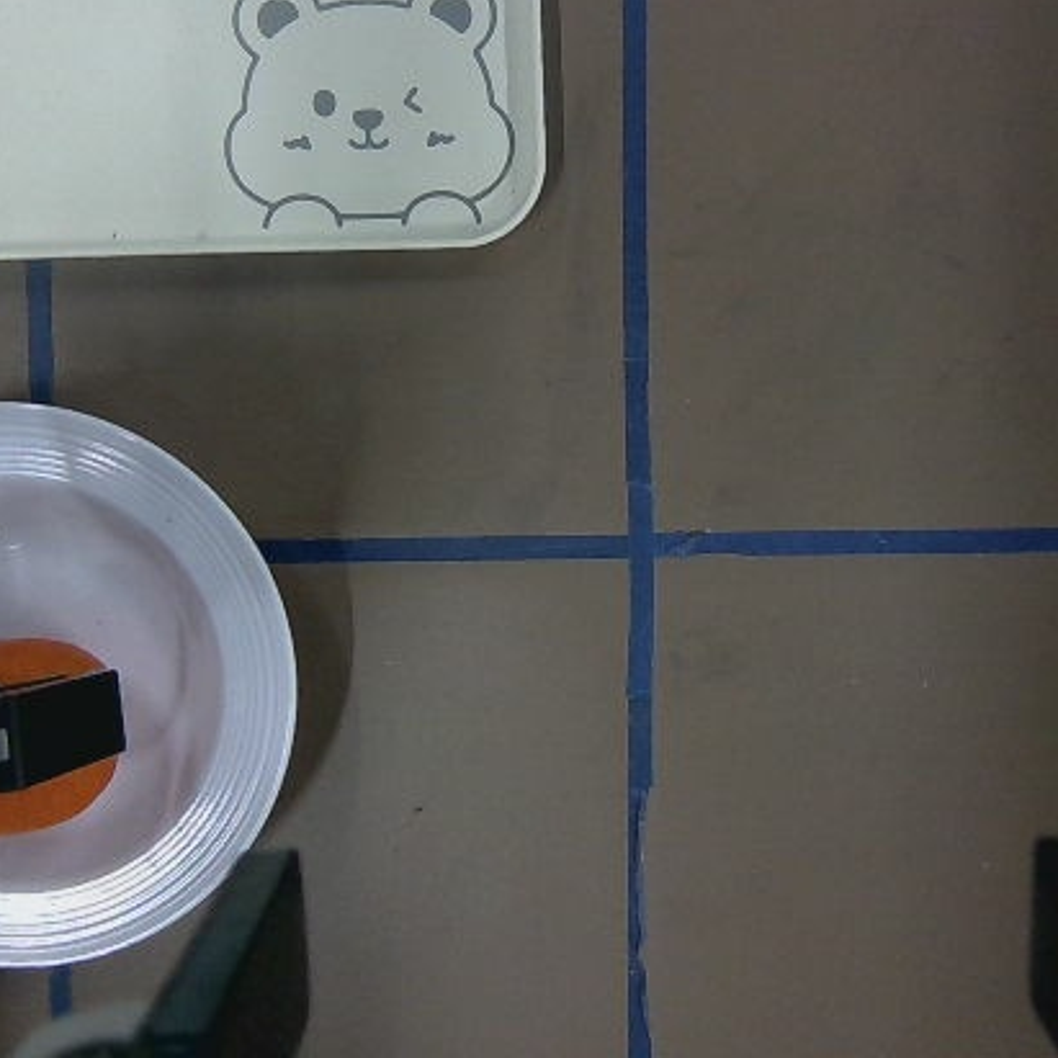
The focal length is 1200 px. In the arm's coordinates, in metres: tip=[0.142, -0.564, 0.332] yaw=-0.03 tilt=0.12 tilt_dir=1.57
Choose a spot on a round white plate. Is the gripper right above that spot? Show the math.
Round white plate: at (47, 523)
Spot straight below the gripper: (607, 588)
Gap right in the image ≈ -0.224 m
Gap up in the image ≈ 0.033 m
Image right, in the arm's axes = (cos(yaw), sin(yaw)) = (cos(-0.03), sin(-0.03)) = (1.000, -0.030)
Image up, in the arm's axes = (-sin(yaw), cos(yaw)) = (0.030, 1.000)
Move = gap right × image right + gap up × image up = -0.224 × (1.000, -0.030) + 0.033 × (0.030, 1.000) = (-0.223, 0.040) m
New position = tip + move = (0.142, -0.564) + (-0.223, 0.040) = (-0.081, -0.524) m
Distance to move = √((-0.223)² + 0.040²) = 0.227 m
Lined up (within 0.02 m)? 0.227 ≥ 0.02, so no
